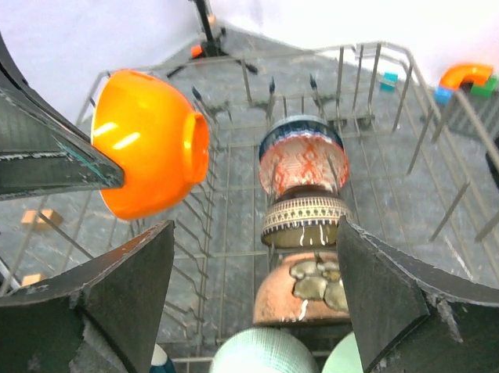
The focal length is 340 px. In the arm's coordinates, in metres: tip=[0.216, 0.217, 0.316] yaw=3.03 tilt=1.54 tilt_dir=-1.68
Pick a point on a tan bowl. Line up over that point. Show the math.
Tan bowl: at (300, 297)
Going straight down, the gripper lands at: (288, 342)
Gap right in the image ~ 0.014 m
Gap up in the image ~ 0.026 m
Image right, in the arm's axes = (cos(yaw), sin(yaw)) = (cos(3.03), sin(3.03)) = (-0.994, 0.111)
Image up, in the arm's axes = (-sin(yaw), cos(yaw)) = (-0.111, -0.994)
Move = gap right * image right + gap up * image up = 0.014 * (-0.994, 0.111) + 0.026 * (-0.111, -0.994) = (-0.017, -0.024) m
Target = tip + move = (0.216, 0.217) + (-0.017, -0.024) = (0.199, 0.193) m
Distance to move = sqrt((-0.017)**2 + (-0.024)**2) = 0.029 m
Already lined up (within 0.02 m)? 0.029 >= 0.02, so no
